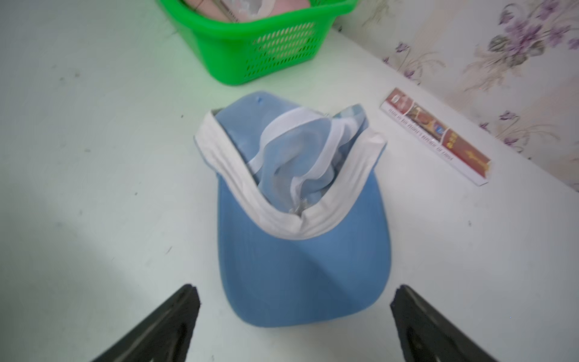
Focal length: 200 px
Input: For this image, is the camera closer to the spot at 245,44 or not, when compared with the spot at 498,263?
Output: yes
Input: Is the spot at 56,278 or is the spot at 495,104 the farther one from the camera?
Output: The spot at 495,104 is further.
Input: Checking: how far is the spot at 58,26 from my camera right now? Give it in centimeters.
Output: It's about 27.4 cm away.
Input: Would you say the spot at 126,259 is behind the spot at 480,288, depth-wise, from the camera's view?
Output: no
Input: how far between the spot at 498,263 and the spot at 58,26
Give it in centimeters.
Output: That's roughly 65.5 cm.
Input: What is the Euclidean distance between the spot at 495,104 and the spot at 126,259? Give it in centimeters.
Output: It's about 60.2 cm.
